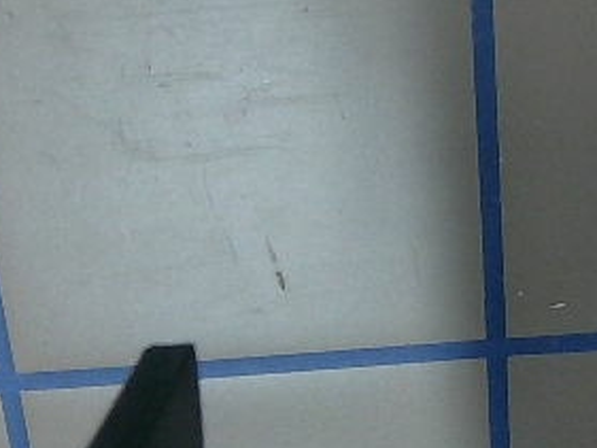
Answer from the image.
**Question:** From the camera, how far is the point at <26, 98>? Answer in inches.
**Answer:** 18.2 inches

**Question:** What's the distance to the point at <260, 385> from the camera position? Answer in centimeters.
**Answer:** 50.6 centimeters

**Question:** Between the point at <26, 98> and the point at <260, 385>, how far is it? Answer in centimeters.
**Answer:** 17.6 centimeters

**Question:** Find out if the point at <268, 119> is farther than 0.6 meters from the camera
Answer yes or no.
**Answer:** No

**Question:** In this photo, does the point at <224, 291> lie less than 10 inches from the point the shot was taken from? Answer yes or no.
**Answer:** No

